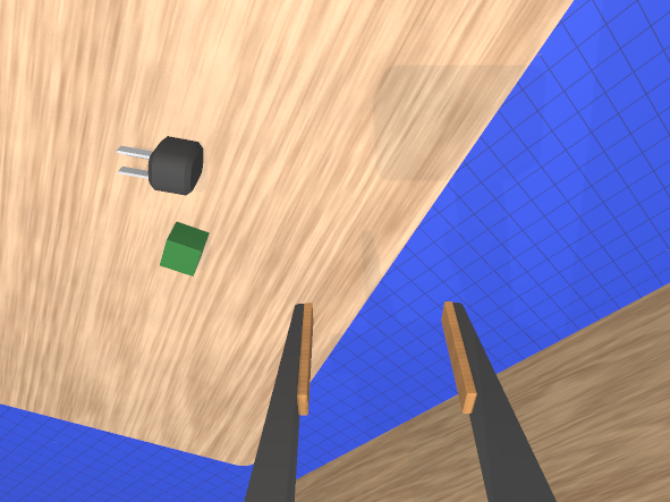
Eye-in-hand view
Prompt: Tell me the distance from the camera to the plug at (169, 164). I need it in inches.
Response: About 10.4 inches.

Prompt: How distant is the plug at (169, 164) from the cube at (184, 248)? I need it in inches.
Response: Close to 2.5 inches.

Prompt: What distance separates the cube at (184, 248) from the camera? I need it in inches.
Response: Roughly 12.2 inches from the viewpoint.

Prompt: Which is nearer in depth, the spot at (168, 492) or the spot at (602, 79)?
Response: The spot at (602, 79) is the nearer one.

Prompt: Is the spot at (397, 418) further back in the scene than the spot at (392, 287)?
Response: Yes.

Prompt: Which is further off, the spot at (105, 493) or the spot at (1, 15)?
Response: The more distant is the spot at (105, 493).

Prompt: what is distance of the spot at (633, 476) to the camera
I need it in inches.
Response: It's 18.5 inches away.

